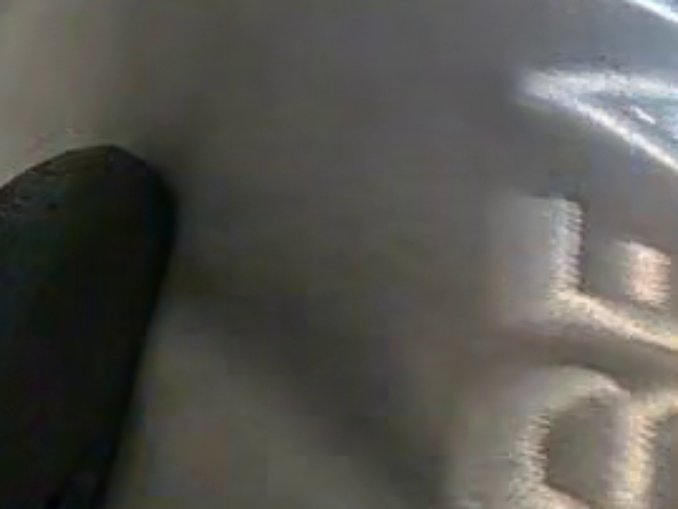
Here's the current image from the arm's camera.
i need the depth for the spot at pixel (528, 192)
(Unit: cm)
approx. 8.9 centimetres

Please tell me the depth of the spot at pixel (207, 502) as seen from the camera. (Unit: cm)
approx. 8.5 centimetres

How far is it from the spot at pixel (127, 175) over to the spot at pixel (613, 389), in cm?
approx. 4.6 centimetres

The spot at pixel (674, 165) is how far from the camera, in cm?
approx. 9.2 centimetres

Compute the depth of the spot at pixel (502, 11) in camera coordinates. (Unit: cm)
approx. 9.5 centimetres

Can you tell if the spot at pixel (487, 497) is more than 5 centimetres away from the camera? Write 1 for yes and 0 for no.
1

